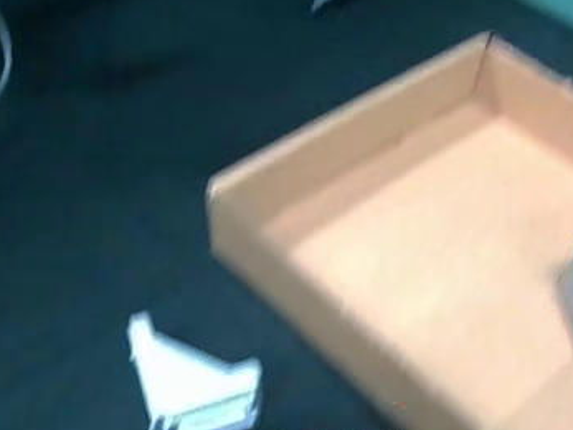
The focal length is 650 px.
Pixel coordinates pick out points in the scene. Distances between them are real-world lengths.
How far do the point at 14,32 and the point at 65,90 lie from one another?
72 millimetres

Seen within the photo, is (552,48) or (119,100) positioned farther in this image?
(552,48)

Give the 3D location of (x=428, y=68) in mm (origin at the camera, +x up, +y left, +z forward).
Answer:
(79, -78, 361)

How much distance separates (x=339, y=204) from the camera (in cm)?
33.8

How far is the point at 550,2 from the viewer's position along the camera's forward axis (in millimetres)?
793

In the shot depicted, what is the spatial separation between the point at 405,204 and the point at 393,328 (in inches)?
3.12

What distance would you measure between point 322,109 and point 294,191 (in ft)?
0.282

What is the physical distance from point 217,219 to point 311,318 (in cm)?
6.4

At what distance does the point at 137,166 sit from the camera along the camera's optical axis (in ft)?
1.157

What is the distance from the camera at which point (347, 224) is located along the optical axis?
329 mm

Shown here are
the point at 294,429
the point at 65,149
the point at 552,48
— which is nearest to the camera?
the point at 294,429

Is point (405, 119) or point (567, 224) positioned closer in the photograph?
point (567, 224)

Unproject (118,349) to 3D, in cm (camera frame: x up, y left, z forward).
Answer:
(-5.8, 7.2, 27.4)

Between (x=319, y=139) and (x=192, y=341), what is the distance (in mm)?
115

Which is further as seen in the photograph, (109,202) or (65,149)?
(65,149)

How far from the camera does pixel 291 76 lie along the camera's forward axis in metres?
0.417

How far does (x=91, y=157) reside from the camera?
0.355m

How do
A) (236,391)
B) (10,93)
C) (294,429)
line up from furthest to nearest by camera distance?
(10,93) > (294,429) > (236,391)

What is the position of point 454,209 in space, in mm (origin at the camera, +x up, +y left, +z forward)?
(3, -89, 342)

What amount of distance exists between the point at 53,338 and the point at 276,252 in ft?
0.339

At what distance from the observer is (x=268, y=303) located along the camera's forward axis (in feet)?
0.967

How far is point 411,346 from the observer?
0.921 feet

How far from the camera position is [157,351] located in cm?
23.5
